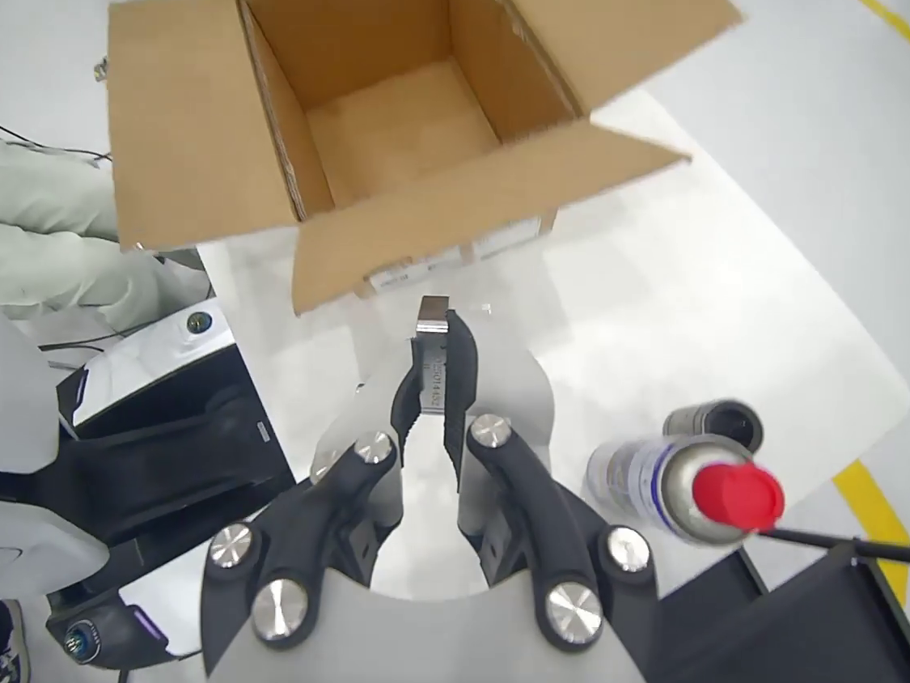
the spray can seen at (x=699, y=487) width across: 6.2 cm
the red cap seen at (x=742, y=496) - width: 4.3 cm
the box seen at (x=396, y=99) distance from viewpoint: 49.9 cm
depth to the red cap seen at (x=742, y=496): 19.0 cm
